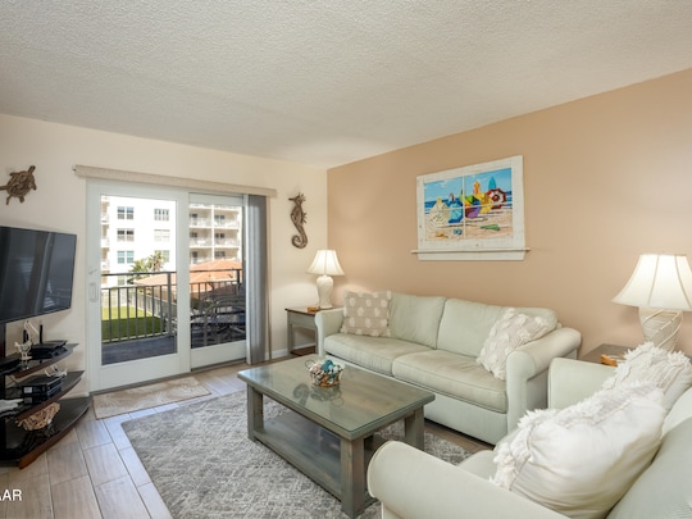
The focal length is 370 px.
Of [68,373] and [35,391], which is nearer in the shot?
[35,391]

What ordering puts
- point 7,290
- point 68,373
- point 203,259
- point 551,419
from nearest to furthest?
point 551,419
point 7,290
point 68,373
point 203,259

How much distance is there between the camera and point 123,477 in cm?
206

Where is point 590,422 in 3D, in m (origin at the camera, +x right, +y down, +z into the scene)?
(0.61, 0.41, 0.94)

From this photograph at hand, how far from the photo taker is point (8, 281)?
2303mm

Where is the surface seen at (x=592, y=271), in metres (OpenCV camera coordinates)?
(1.83, 0.09, 2.78)

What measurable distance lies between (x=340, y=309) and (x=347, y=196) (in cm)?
155

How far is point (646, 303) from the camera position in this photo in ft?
6.90

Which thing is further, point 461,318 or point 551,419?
point 461,318

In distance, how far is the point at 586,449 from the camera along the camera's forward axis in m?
0.87

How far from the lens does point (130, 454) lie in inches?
90.6

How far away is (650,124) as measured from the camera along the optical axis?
2.51m

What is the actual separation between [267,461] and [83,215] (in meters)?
2.65

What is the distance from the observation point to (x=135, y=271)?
352 centimetres

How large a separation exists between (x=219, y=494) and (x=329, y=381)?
837 mm

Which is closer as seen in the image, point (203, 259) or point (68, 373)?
point (68, 373)

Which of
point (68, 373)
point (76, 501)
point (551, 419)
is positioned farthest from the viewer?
point (68, 373)

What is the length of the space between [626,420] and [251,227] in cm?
379

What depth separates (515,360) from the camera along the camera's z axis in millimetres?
2246

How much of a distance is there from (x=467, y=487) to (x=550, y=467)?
0.68 ft

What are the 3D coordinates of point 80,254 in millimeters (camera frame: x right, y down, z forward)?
(-2374, -45, 3181)

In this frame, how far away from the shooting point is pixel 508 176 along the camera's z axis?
10.4 feet

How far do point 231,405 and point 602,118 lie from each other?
142 inches
